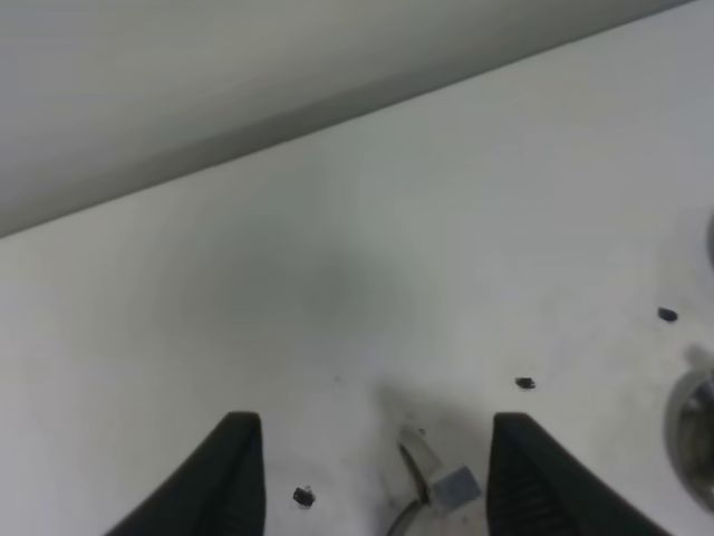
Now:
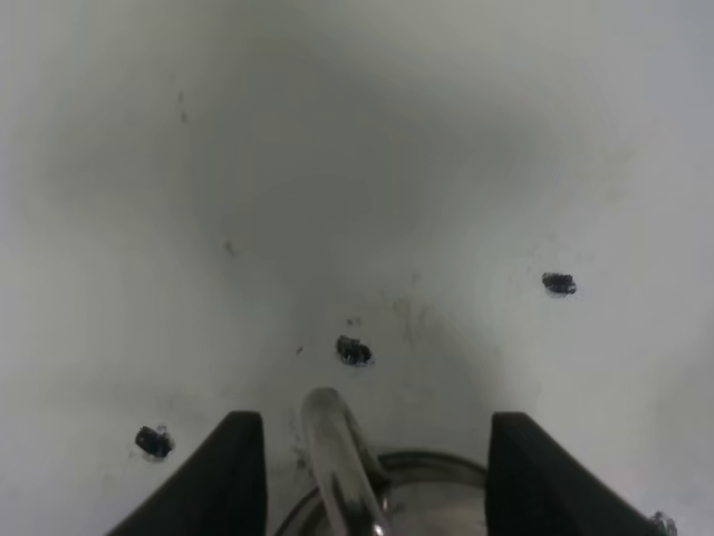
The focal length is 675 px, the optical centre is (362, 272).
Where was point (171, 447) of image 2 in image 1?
[313, 499]
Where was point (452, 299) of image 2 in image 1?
[466, 397]
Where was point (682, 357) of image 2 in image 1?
[606, 419]
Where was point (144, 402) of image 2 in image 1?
[296, 473]
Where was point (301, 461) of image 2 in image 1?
[391, 503]
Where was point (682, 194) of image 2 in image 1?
[585, 327]
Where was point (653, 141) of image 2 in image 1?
[562, 301]
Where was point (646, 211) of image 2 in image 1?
[567, 338]
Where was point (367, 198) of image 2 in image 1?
[410, 345]
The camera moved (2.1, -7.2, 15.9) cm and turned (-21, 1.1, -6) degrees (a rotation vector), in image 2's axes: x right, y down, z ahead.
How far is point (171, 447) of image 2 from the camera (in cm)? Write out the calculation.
Same point in image 1: (313, 499)
Lens distortion: small
Corrected for the turn = (313, 499) rotated by (21, -1.1, 6) degrees = (293, 238)
Disparity in y = 238 - 447 = -209 px
Pixels from centre = 238 - 272 = -34 px
Depth = (focal length · move down - pixels from centre · move ahead) / disparity = (675 · (-7.2) - (-34) · 15.9) / (-209) = (-4860 - (-540.6)) / (-209) = -4319.4 / (-209) = 20.7 cm
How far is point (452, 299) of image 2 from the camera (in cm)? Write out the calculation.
Same point in image 1: (466, 397)
Lens distortion: small
Corrected for the turn = (466, 397) rotated by (21, -1.1, 6) degrees = (452, 157)
Disparity in y = 157 - 299 = -142 px
Pixels from centre = 157 - 272 = -115 px
Depth = (focal length · move down - pixels from centre · move ahead) / disparity = (675 · (-7.2) - (-115) · 15.9) / (-142) = (-4860 - (-1828.5)) / (-142) = -3031.5 / (-142) = 21.3 cm
